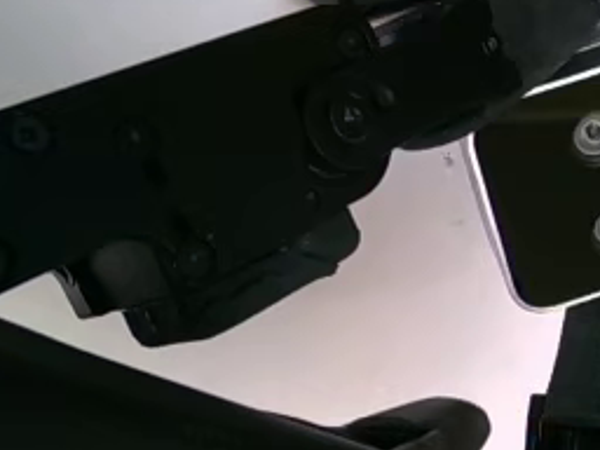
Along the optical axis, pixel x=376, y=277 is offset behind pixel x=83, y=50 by 86mm.
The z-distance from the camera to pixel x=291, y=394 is 345mm.
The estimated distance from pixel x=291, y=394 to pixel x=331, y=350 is 23mm.
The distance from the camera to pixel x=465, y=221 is 333mm.
